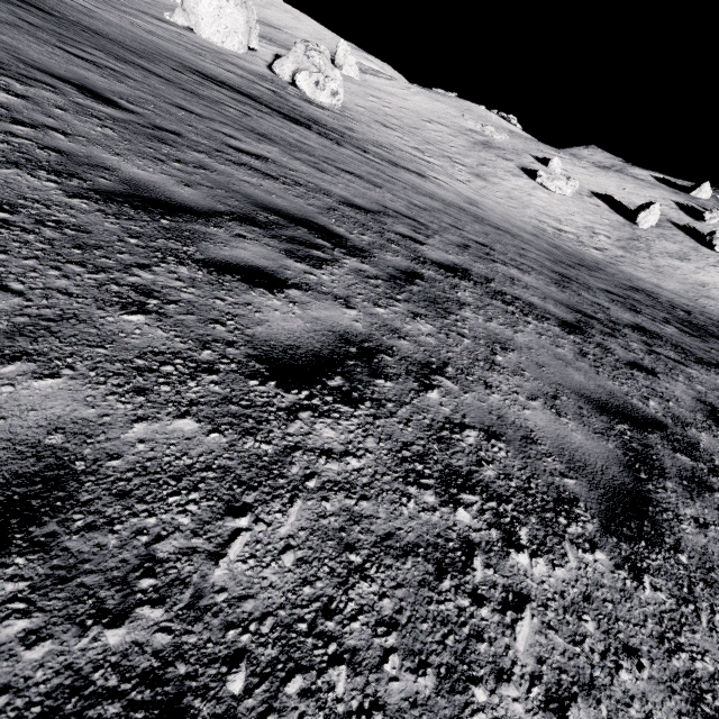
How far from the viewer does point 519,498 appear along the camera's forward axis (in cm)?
192

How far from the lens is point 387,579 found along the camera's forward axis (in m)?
1.27

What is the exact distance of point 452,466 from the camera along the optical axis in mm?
1892

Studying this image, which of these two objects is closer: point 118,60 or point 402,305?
point 402,305

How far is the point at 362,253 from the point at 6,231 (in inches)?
123

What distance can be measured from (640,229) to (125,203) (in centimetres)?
4115

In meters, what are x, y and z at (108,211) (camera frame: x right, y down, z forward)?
(-1.78, -1.05, 2.55)

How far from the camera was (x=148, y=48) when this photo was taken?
43.6ft

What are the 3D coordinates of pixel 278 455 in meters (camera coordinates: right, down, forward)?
(-0.34, 0.40, 1.50)

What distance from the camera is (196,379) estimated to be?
1.64 meters

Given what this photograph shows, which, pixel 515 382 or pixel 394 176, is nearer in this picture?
pixel 515 382

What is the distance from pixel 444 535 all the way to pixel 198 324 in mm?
1613

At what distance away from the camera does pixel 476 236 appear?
387 inches

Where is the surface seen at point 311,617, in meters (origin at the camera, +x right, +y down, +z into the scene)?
(-0.14, 0.78, 1.09)

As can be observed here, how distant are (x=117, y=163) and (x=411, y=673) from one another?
4.34m

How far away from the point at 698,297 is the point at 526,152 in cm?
2453

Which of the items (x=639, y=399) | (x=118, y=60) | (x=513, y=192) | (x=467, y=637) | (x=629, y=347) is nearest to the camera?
(x=467, y=637)

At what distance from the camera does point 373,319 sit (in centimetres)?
292

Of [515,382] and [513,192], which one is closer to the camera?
[515,382]

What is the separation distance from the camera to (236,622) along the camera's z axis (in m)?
1.00

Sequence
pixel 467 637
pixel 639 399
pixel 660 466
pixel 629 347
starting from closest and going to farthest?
1. pixel 467 637
2. pixel 660 466
3. pixel 639 399
4. pixel 629 347

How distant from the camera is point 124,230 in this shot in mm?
2424

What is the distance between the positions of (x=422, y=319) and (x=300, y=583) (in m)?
2.60
